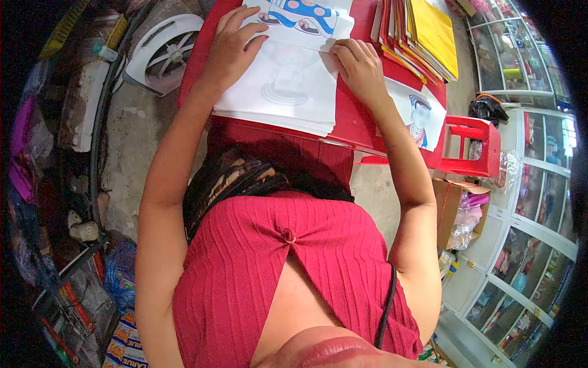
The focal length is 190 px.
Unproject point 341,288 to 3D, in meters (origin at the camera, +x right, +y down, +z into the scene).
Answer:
(0.042, 0.091, 0.154)

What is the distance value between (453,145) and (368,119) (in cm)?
120.9

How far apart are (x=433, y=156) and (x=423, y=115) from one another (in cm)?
13.2

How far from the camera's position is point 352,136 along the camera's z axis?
0.345 m

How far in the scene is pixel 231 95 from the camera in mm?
263

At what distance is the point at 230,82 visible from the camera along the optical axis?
0.238 metres

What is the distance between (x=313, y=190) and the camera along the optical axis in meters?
0.398

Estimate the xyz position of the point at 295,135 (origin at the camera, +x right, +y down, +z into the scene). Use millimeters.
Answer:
(-2, -109, 372)

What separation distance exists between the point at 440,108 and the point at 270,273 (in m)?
0.545

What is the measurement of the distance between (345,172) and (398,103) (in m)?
0.200

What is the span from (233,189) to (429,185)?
341mm

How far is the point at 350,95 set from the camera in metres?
0.315

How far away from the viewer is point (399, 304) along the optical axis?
153 millimetres

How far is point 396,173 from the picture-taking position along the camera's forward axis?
1.051 feet

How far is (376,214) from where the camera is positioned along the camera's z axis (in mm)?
992

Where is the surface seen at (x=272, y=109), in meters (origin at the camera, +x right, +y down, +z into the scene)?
(-0.038, -0.126, 0.277)

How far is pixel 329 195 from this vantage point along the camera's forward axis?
415 mm
